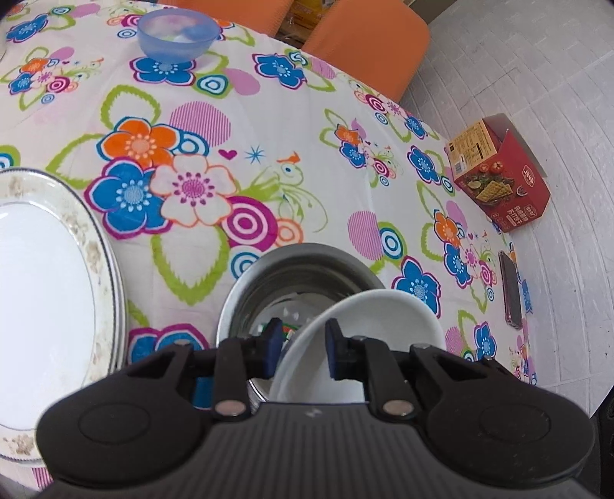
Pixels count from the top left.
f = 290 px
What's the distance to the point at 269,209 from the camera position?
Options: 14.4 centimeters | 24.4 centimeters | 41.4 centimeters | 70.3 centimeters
24.4 centimeters
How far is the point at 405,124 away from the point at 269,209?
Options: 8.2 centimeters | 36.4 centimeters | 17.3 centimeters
36.4 centimeters
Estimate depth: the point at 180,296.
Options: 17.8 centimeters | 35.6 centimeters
17.8 centimeters
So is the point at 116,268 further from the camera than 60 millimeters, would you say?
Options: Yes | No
Yes
